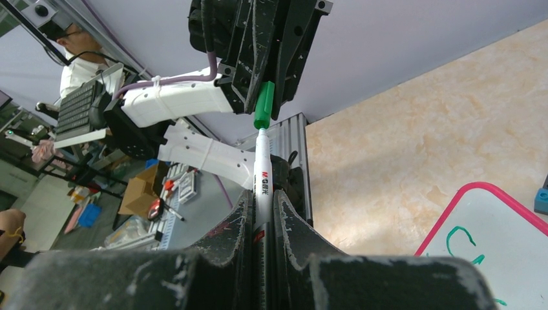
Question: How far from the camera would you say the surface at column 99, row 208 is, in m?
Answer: From where the picture was taken, the surface at column 99, row 208 is about 3.174 m away.

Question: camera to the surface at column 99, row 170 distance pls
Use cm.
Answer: The surface at column 99, row 170 is at a depth of 304.7 cm.

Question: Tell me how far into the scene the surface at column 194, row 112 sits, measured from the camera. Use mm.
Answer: In camera coordinates, the surface at column 194, row 112 has a depth of 427 mm.

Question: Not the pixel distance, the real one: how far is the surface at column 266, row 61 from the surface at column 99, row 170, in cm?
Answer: distance from the surface at column 266, row 61 to the surface at column 99, row 170 is roughly 343.4 cm

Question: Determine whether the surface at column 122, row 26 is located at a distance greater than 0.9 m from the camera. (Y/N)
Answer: N

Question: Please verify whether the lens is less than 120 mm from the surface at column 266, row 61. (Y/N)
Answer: N

